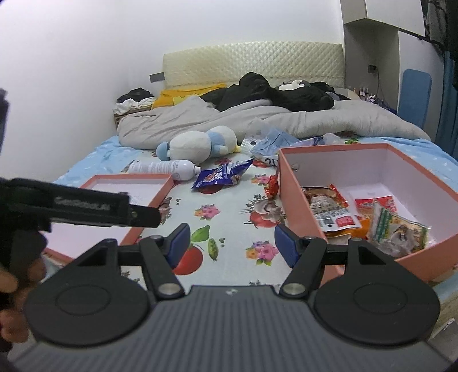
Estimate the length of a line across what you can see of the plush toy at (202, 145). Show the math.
True size ≈ 26.7 cm
Opposite edges: (156, 154), (236, 139)
Size in the image = √((236 - 156)² + (154 - 139)²) = 81 px
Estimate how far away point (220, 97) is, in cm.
120.2
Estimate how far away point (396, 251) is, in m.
0.244
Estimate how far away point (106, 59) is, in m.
1.543
